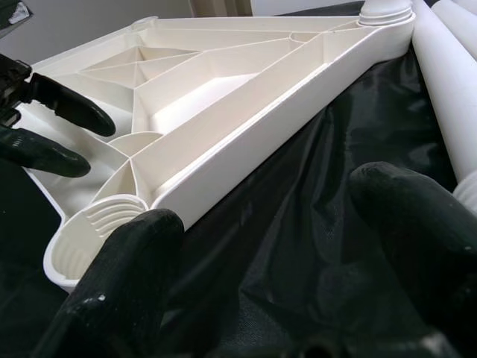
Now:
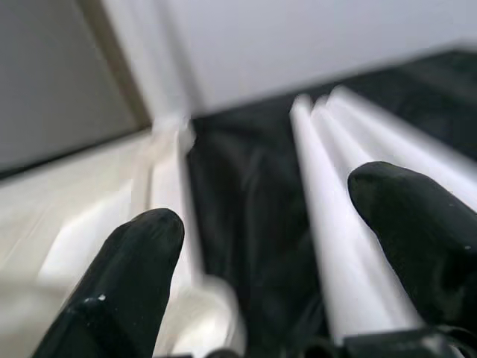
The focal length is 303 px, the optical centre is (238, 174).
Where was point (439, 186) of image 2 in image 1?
on the gripper
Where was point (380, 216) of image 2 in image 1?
on the gripper
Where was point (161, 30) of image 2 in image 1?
out of view
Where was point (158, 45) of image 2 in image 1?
out of view
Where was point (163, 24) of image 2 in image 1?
out of view
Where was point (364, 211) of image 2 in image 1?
on the gripper
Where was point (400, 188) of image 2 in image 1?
on the gripper
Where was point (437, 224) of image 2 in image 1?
on the gripper
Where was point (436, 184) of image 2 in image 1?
on the gripper
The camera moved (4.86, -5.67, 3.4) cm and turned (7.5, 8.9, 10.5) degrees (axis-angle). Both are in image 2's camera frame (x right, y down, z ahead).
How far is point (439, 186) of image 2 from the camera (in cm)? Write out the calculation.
In image 1: it moves with the camera, so can't triangulate
Estimated depth ≈ 7.4 cm
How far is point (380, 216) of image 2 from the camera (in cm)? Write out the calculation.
In image 1: it moves with the camera, so can't triangulate
Estimated depth ≈ 8.2 cm
